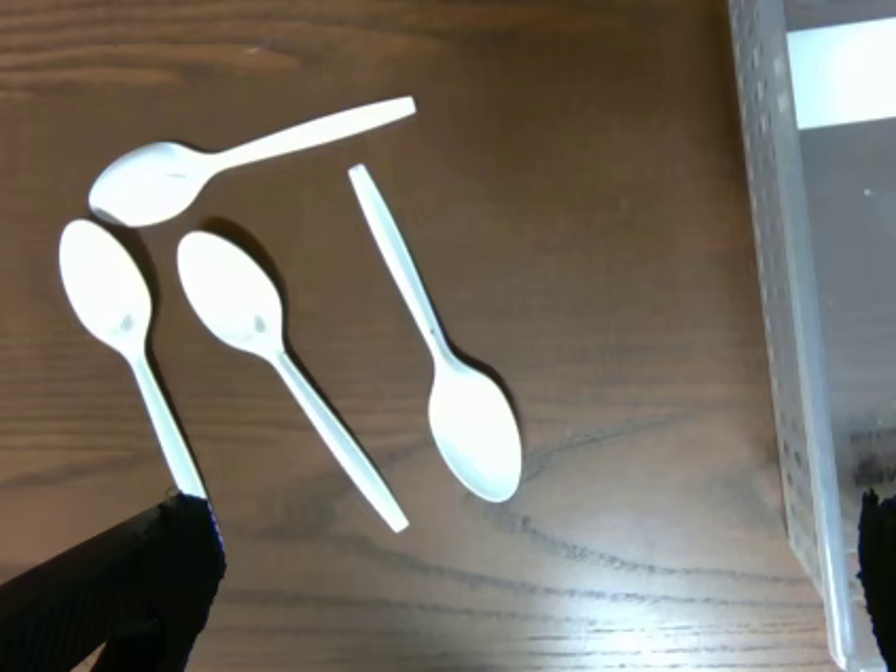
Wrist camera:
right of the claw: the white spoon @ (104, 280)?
no
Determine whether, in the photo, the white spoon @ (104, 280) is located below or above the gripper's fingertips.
above
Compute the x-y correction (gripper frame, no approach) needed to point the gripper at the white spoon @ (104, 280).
left by 203 mm, down by 67 mm
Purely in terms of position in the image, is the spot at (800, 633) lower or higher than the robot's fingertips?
lower
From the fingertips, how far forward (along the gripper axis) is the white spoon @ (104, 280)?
224 mm
